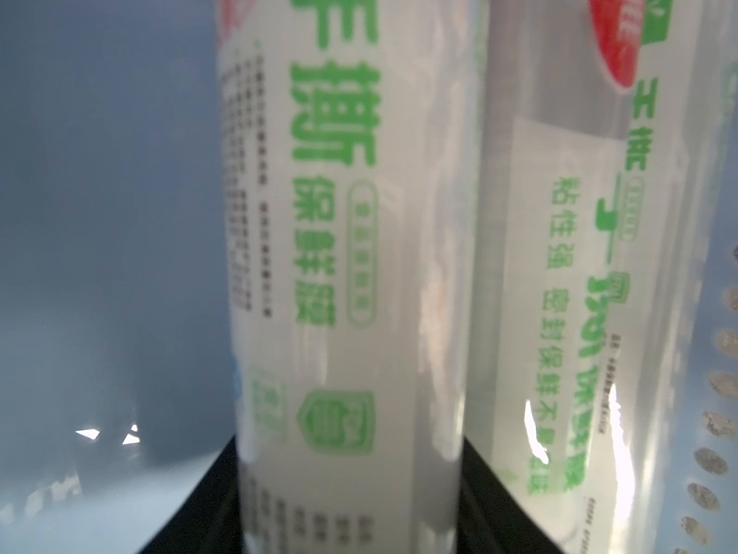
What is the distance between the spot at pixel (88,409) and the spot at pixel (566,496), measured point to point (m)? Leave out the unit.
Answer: 0.127
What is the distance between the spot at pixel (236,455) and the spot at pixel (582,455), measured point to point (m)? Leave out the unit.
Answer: 0.087
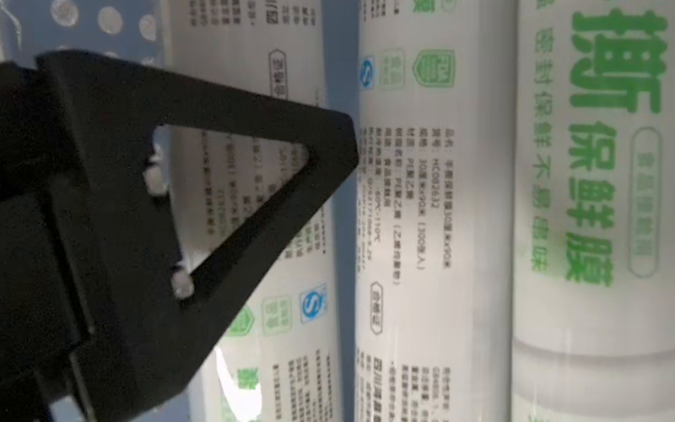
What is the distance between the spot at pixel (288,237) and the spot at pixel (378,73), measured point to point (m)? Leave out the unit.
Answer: 0.047
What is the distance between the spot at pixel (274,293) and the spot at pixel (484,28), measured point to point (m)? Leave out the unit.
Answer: 0.084
